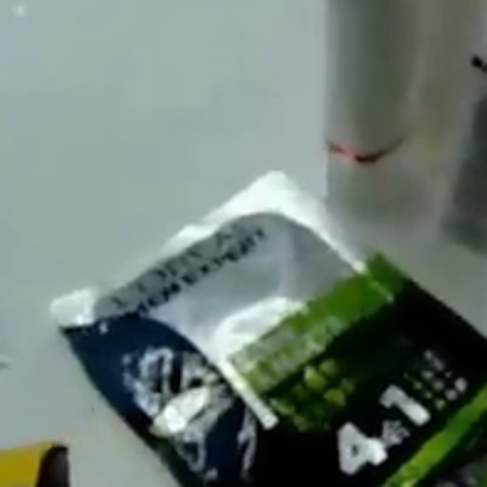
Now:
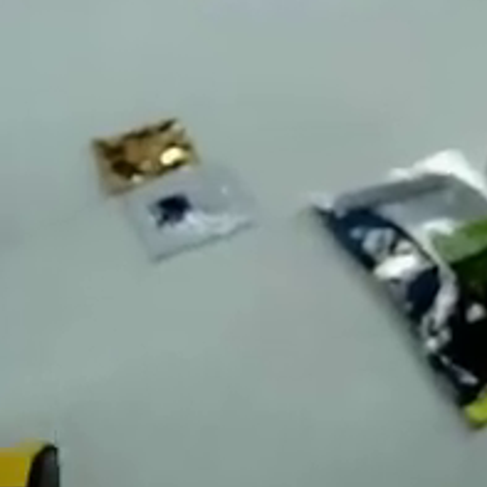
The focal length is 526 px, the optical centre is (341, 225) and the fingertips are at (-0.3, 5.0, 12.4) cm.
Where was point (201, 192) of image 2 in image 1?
out of view
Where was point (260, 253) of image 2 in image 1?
[10, 413]
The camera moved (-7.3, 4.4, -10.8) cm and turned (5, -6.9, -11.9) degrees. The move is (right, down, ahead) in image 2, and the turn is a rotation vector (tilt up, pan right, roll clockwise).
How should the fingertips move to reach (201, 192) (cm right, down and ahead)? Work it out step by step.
Same point in image 1: out of view, so can't triangulate
Depth by eye ≈ 30.0 cm
Right of the camera ≈ -8.2 cm
Down from the camera ≈ -1.9 cm
From the fingertips = (right, down, depth) - fingertips = (-8.2, -1.9, 30.0) - (-0.3, 5.0, 12.4) = (-7.9, -6.9, 17.6) cm
Is that point where the fingertips would close? no
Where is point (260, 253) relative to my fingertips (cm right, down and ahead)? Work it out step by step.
Same point in image 1: (10, 413)
Lens distortion: too large to triangulate
Depth by eye ≈ 26.9 cm
Right of the camera = (x - centre x) × depth / focal length = (260 - 341) × 26.9 / 526 = -4.1 cm
Down from the camera = (y - centre y) × depth / focal length = (253 - 225) × 26.9 / 526 = 1.4 cm
From the fingertips = (right, down, depth) - fingertips = (-4.1, 1.4, 26.9) - (-0.3, 5.0, 12.4) = (-3.8, -3.6, 14.5) cm
Is that point where the fingertips would close? no
